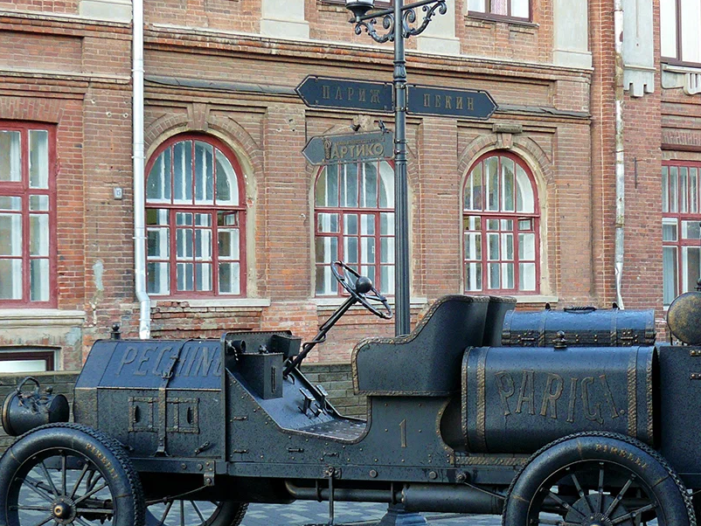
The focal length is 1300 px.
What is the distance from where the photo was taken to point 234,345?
7.11 metres

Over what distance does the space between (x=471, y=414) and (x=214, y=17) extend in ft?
36.6

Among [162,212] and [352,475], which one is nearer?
[352,475]

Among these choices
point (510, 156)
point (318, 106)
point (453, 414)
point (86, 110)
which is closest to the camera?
point (453, 414)

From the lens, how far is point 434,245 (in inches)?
718

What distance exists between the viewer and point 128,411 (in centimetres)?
708

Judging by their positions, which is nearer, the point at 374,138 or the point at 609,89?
the point at 374,138

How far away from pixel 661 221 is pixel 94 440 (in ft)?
49.1

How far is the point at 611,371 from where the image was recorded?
6181 millimetres

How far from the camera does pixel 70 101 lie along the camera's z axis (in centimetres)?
1557

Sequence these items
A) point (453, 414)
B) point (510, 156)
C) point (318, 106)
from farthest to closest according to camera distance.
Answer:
point (510, 156)
point (318, 106)
point (453, 414)

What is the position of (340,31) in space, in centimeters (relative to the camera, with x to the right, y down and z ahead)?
(-13, -312, 1754)

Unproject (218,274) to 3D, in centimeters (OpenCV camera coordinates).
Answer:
(-171, 15, 1689)

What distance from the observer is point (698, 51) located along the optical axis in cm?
2110

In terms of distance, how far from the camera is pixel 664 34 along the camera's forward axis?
68.0 feet

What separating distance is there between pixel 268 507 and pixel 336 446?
11.4 ft

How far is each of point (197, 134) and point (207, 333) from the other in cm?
255

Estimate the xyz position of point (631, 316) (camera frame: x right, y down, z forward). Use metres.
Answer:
(1.41, 0.27, 6.52)

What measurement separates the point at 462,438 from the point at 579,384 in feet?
2.18

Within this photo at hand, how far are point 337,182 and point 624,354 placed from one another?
11.8 metres

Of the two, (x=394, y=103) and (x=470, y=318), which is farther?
(x=394, y=103)

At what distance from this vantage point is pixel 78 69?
15.6 metres

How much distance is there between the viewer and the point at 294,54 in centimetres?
1705
